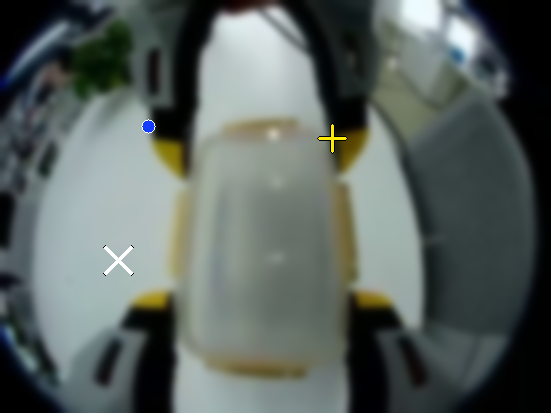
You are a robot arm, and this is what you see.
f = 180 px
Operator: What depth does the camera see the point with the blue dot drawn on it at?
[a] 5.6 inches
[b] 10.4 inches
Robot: b
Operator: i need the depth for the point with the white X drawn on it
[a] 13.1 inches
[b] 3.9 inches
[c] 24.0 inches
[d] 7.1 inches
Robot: d
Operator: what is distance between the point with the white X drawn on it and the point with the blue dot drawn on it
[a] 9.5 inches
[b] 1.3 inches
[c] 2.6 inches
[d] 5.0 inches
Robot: a
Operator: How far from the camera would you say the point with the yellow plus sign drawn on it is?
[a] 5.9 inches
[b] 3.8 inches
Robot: b
